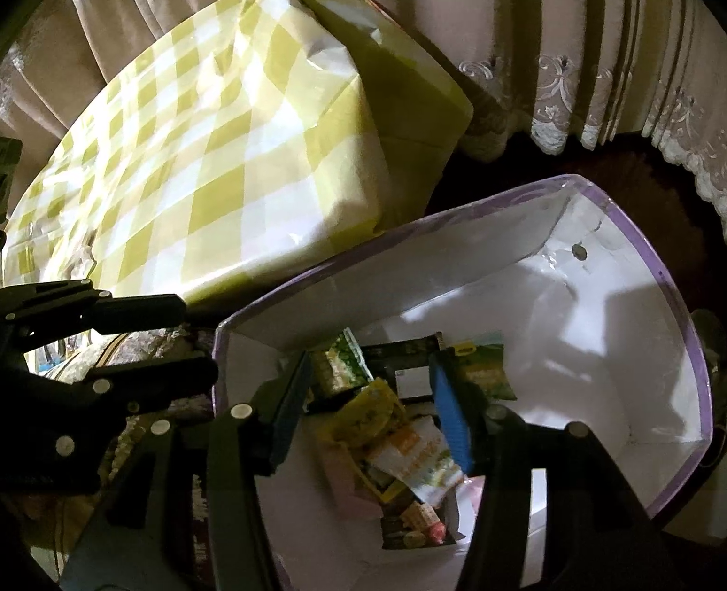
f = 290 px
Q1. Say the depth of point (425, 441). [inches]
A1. 8.2 in

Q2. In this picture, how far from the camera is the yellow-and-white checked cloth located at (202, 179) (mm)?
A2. 225 mm

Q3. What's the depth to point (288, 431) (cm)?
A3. 8.2 cm

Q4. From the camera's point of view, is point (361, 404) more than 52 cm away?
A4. No

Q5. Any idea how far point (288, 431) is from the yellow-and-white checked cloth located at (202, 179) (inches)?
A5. 9.6 in

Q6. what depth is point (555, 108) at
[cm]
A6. 57.6 cm

